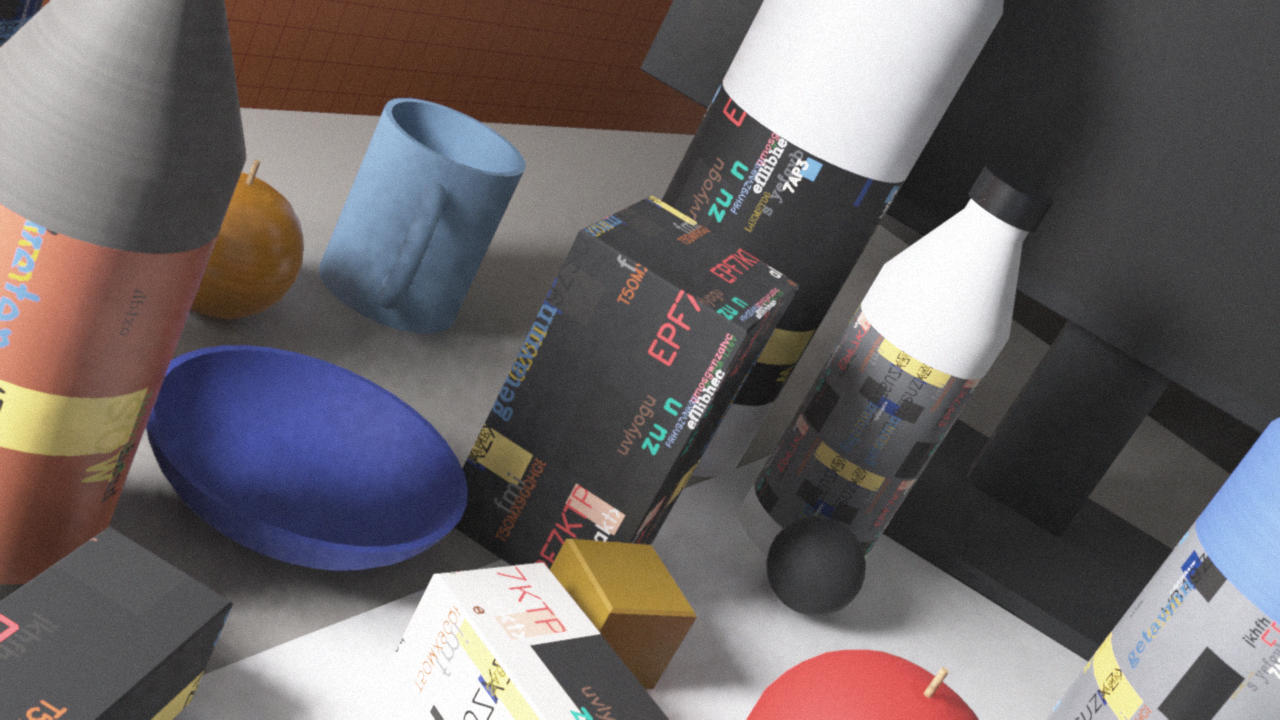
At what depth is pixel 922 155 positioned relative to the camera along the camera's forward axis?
0.719m

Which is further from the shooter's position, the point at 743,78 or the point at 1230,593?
the point at 743,78

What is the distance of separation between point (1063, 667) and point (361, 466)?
33.3 cm

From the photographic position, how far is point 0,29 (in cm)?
39.4

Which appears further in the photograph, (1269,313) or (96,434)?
(1269,313)

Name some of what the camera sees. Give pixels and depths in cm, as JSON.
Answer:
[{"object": "mug", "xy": [428, 199], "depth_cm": 60.0}, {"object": "ball", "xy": [816, 566], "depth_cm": 57.5}]

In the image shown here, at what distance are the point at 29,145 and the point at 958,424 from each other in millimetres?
594

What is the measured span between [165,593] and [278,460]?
137mm

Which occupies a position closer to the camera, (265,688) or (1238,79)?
(265,688)

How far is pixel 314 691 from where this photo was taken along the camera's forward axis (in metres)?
0.435

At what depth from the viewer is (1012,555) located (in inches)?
28.14

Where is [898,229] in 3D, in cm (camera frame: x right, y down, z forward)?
(20.0, -10.1, 114.6)

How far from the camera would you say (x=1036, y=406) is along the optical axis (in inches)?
29.28

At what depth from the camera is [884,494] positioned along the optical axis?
0.609m

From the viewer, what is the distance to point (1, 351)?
1.180 feet

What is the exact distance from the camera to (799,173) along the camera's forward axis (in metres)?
0.592

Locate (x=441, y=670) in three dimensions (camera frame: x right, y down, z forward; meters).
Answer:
(-0.060, 0.093, 0.445)

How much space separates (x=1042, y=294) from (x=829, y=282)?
14.8 cm
